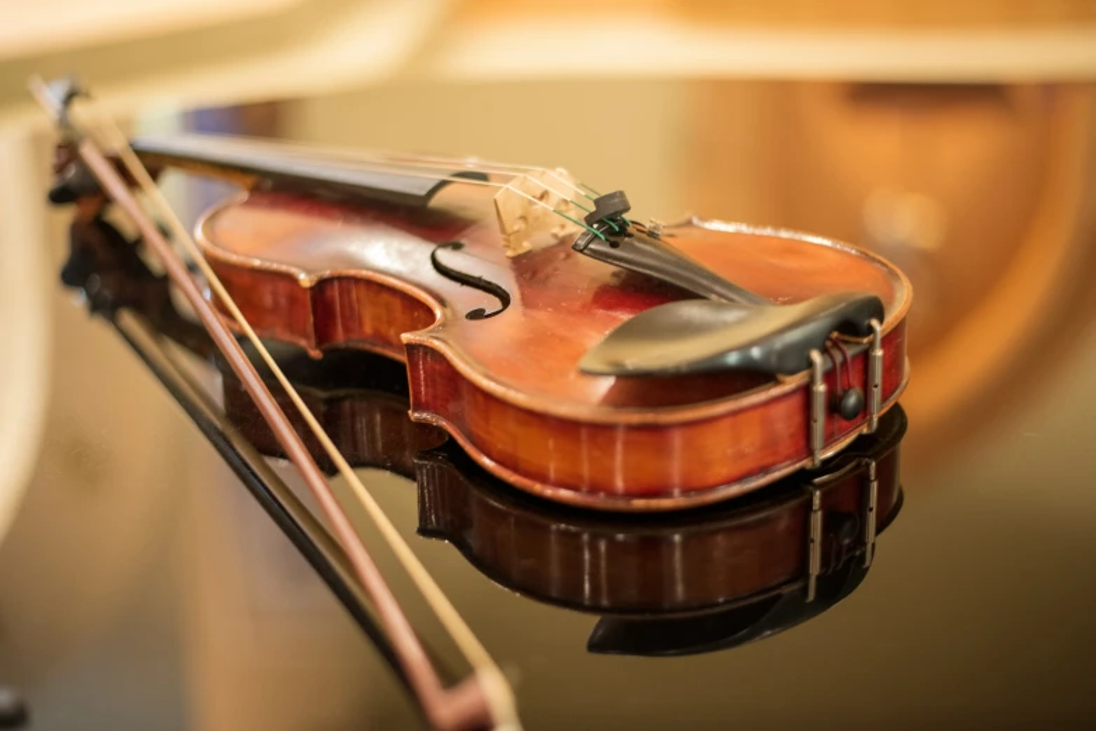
Operator: In this image, is the violin bridge near <537, 210> narrower than 2cm?
Robot: no
Operator: How far away does the black chin rest near <730, 335> sit from the point where this was shot? (Unit: cm)
Robot: 58.1cm
Operator: What's the 3D distance the black chin rest near <730, 335> to the violin bridge near <537, 210>? (Unit: cm)
Robot: 17.7cm
Operator: what is distance of the violin bridge near <537, 210> to the camera
(Unit: cm)
Robot: 73.4cm
Operator: Looking at this picture, how long is the black chin rest near <730, 335>? (Unit: cm)
Robot: 10.7cm
